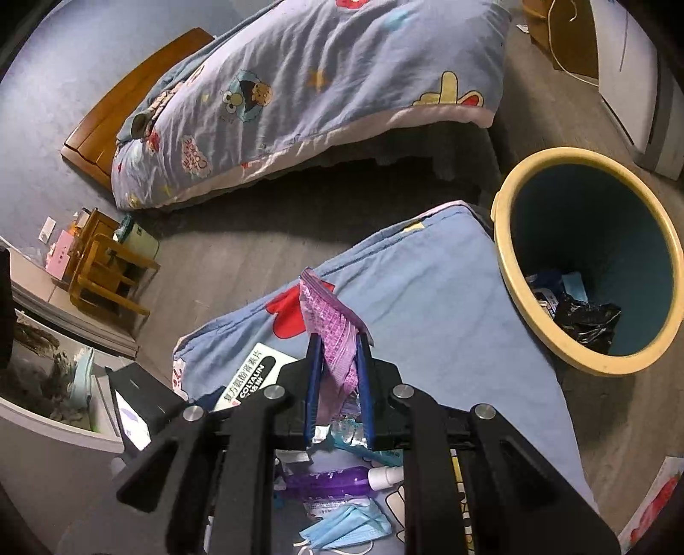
Along the viewing direction, how far away is point 446,403? Round it.
About 8 inches
Distance of point 267,143 from the lens? Round it.
About 20 inches
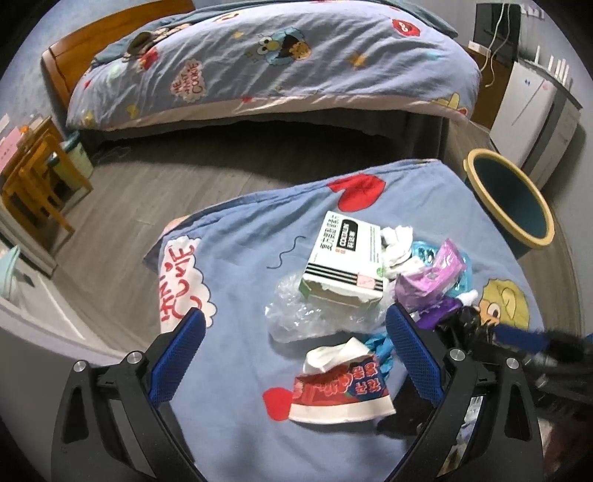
Along the viewing direction, how far away is point 141,198? Round it.
About 28 inches
Distance of point 336,142 from the lens? Round it.
About 31 inches
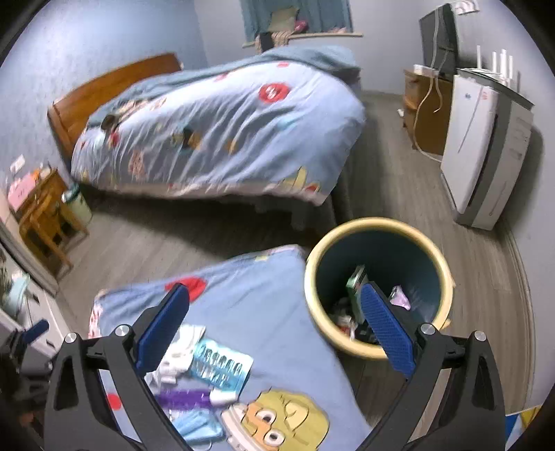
Along the viewing direction, how far away is point 321,232? Round it.
About 24 inches
Distance of point 133,188 from the lens? Round it.
About 33 inches
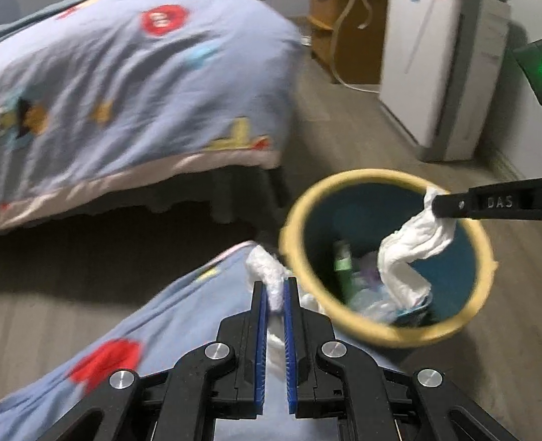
Along the viewing direction, how far away is point 514,384? Round it.
About 16 inches
Distance of point 57,112 from the lens? Round it.
About 16 inches
